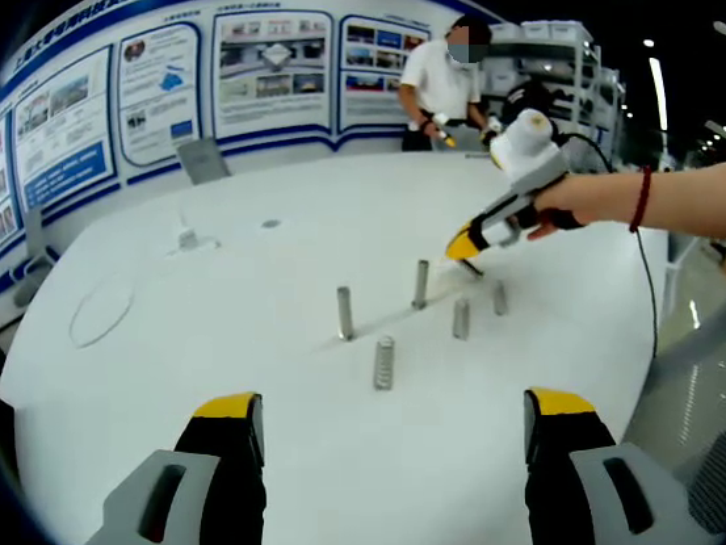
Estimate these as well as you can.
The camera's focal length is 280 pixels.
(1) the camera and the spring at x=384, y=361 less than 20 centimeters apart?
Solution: No
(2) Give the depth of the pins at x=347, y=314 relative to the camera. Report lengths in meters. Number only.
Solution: 0.254
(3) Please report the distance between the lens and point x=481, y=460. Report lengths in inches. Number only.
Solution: 6.2
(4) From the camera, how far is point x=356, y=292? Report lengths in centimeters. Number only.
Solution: 33.9
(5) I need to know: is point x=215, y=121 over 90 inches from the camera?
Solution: No
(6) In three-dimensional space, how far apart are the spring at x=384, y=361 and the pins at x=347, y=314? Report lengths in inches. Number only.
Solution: 2.2
